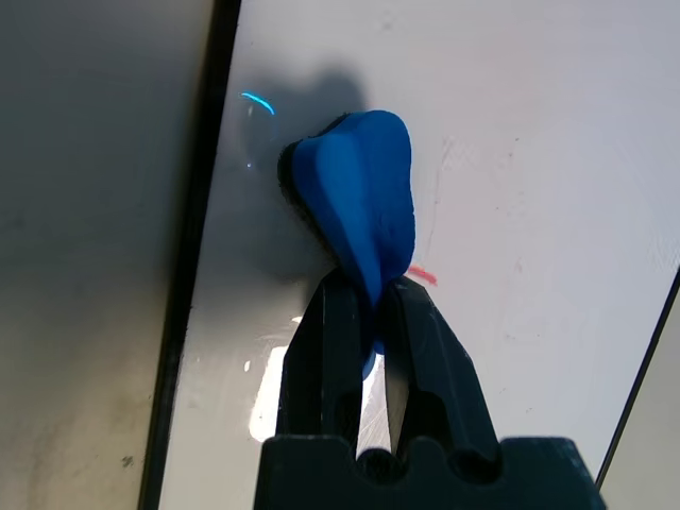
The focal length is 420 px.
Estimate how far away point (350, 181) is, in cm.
10.4
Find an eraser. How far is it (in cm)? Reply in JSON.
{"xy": [360, 207], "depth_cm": 10.7}
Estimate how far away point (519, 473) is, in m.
0.062
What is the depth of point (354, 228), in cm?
10.7
